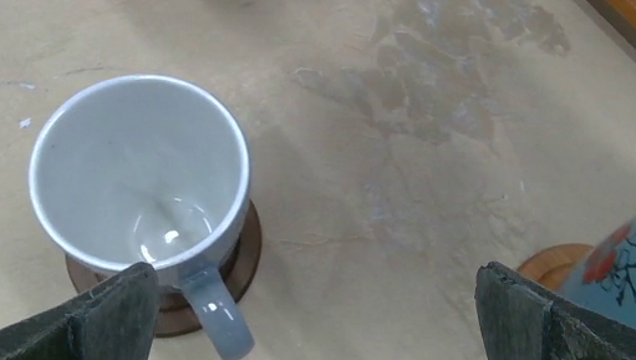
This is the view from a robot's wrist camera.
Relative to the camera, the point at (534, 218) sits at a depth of 28.4 cm.
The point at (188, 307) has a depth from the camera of 24.1 cm.
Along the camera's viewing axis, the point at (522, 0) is 34.4 cm out.
